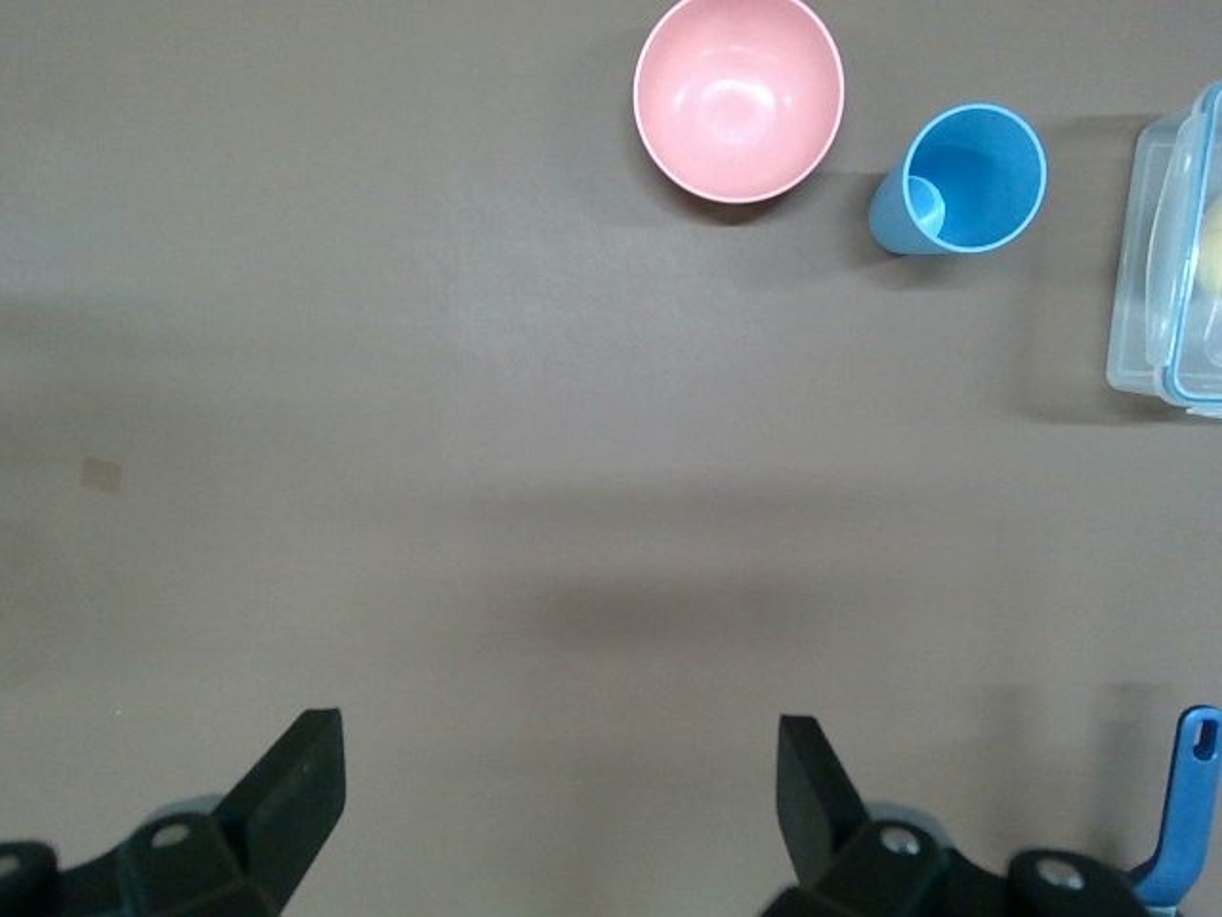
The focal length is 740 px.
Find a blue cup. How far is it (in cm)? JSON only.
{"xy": [969, 182], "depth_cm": 48.8}
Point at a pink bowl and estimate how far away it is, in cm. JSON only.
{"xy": [739, 77], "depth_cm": 50.3}
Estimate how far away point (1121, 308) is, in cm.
52.9
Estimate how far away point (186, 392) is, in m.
0.554
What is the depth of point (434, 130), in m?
0.527
